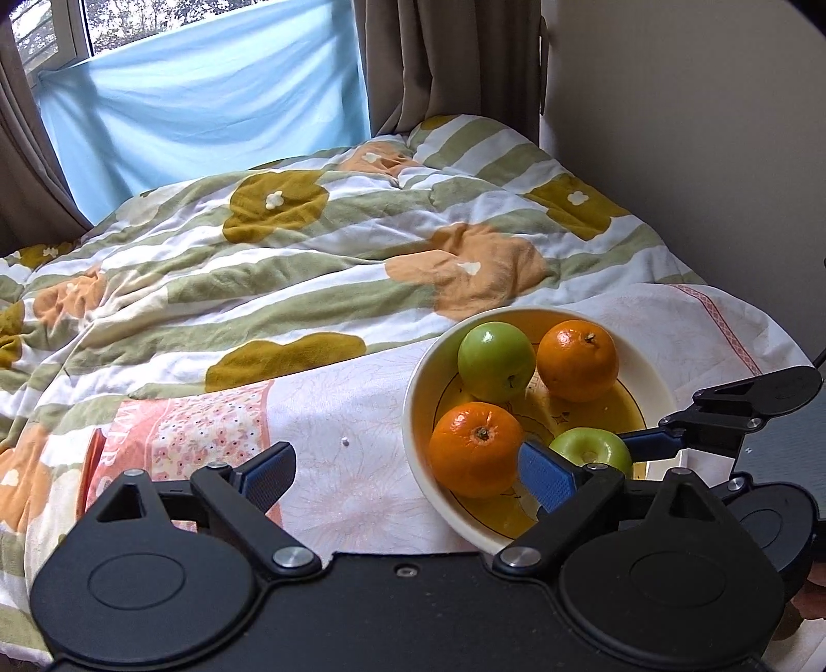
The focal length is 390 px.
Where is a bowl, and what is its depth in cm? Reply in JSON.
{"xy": [638, 400], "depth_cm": 25.7}
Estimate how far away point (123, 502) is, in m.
0.075
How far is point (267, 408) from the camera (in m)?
0.288
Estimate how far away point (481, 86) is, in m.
1.029
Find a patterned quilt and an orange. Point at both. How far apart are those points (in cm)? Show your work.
Patterned quilt: at (276, 269), depth ≈ 67.1 cm
Orange: at (474, 444), depth ≈ 20.6 cm
Offset in the image plane ≈ 34.9 cm
Depth offset = 67.1 - 20.6 = 46.5 cm
Total distance = √(offset in the image plane² + depth offset²) = √(34.9² + 46.5²) = 58.1 cm
